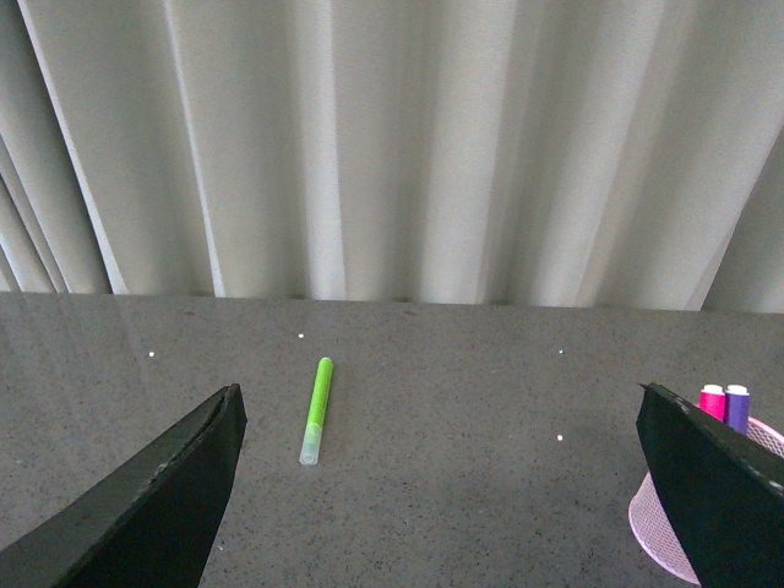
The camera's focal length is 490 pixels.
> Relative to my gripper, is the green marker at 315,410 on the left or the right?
left
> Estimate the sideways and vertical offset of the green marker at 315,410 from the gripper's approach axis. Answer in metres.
0.082 left / 0.260 down
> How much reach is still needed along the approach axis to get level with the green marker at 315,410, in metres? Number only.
0.279
